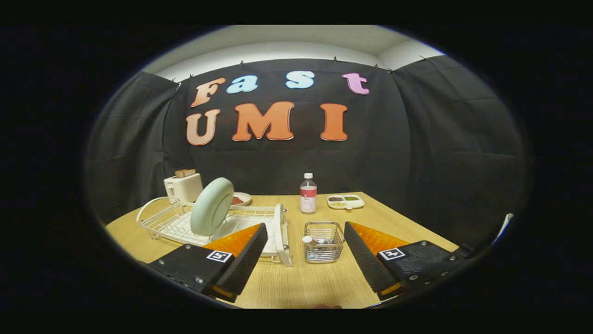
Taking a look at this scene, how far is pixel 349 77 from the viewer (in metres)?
0.730

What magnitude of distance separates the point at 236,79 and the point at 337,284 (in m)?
1.181

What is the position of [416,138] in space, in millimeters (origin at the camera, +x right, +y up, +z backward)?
(712, 240, -707)

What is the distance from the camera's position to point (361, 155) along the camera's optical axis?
2.615 feet

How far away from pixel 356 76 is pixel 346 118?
375 mm

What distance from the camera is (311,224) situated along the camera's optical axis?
0.328m

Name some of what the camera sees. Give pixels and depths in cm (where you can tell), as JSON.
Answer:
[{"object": "small dish", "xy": [242, 199], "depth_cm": 67.7}, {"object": "wooden table", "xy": [319, 282], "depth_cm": 20.9}, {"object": "pale green plate", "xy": [212, 206], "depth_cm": 27.3}, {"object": "white divided tray", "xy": [345, 201], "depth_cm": 63.0}, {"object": "white toaster", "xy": [184, 186], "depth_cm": 52.6}, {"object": "white wire dish rack", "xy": [281, 227]}]

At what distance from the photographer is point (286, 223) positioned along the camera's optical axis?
0.469 metres

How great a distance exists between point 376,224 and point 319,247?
27.9 cm

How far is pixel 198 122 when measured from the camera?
0.782m

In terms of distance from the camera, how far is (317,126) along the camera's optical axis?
2.552 feet

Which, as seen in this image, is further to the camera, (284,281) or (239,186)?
(239,186)

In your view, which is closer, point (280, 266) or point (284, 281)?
point (284, 281)

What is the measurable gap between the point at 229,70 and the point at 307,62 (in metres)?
0.539

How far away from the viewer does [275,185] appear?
829 mm

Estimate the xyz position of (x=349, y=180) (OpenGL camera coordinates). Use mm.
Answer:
(275, -48, -821)

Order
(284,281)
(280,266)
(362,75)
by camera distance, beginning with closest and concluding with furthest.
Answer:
(284,281), (280,266), (362,75)

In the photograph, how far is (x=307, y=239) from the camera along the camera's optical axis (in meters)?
0.194
